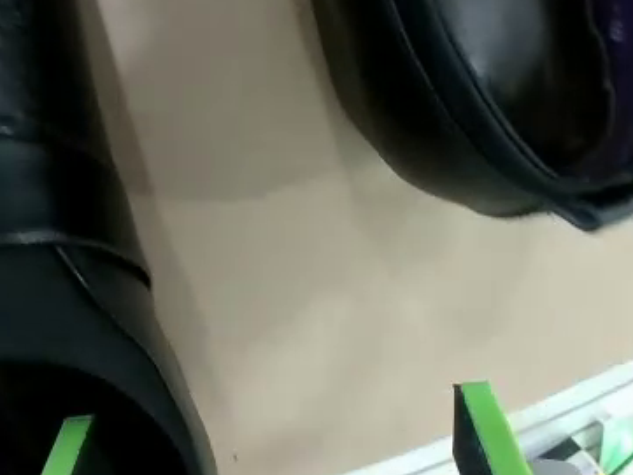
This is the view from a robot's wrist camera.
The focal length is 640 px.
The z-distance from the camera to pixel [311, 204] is 21.1 cm.
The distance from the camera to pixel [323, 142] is 20.4 cm.
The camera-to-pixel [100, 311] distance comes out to 11.0 cm.
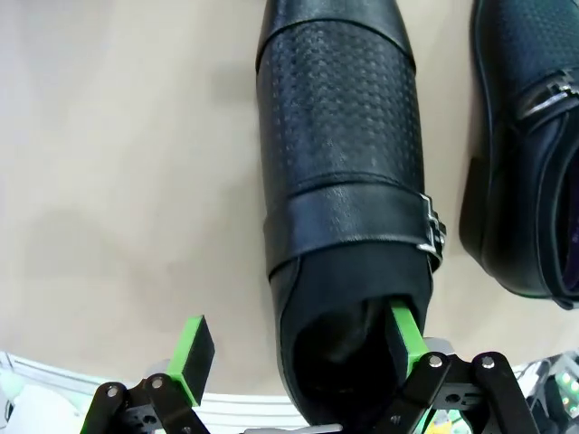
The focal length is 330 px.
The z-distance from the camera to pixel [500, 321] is 25.5 cm.
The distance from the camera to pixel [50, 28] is 13.8 cm.
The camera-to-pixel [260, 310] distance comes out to 21.6 cm.
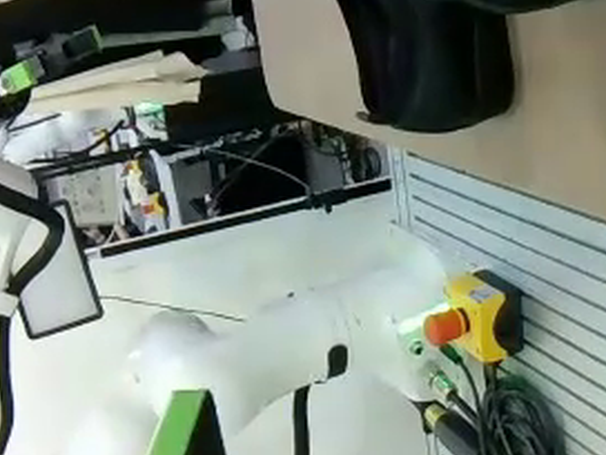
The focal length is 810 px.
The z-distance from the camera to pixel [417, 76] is 52.0 cm.
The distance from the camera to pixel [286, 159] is 378.8 cm.
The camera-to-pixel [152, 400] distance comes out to 89.8 cm.
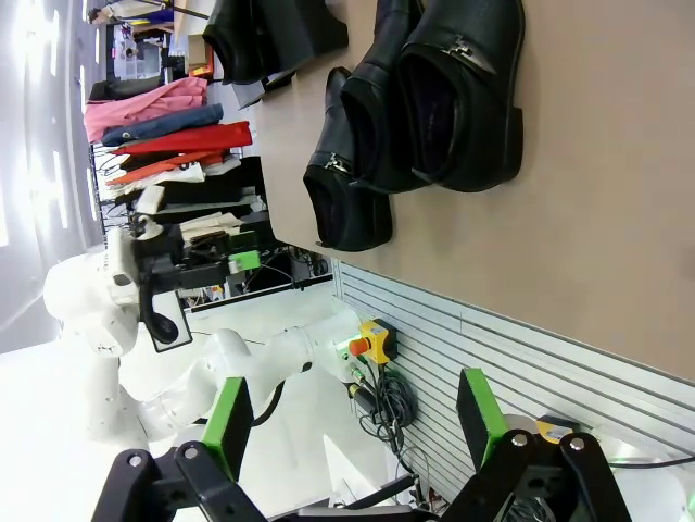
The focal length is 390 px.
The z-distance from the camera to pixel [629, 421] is 39.0 cm.
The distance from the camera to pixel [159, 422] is 78.7 cm.
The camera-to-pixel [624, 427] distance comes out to 39.5 cm.
